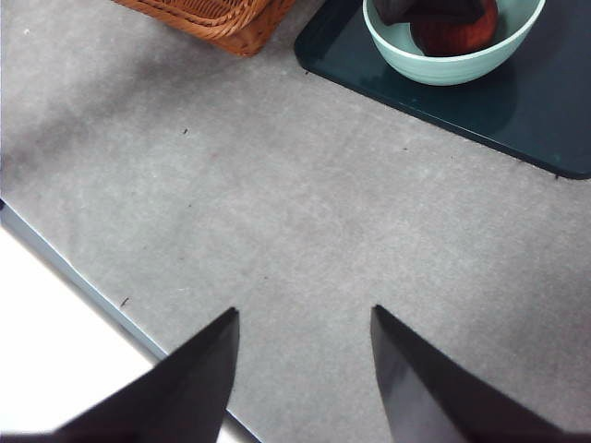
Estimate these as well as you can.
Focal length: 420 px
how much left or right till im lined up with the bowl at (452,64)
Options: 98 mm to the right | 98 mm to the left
98 mm to the right
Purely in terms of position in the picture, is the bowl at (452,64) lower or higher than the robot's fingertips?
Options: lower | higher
higher
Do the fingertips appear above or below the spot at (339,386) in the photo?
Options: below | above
above
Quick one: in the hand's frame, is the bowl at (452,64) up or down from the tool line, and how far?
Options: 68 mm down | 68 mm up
68 mm up
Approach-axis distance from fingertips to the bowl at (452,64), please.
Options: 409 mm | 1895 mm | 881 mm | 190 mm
190 mm
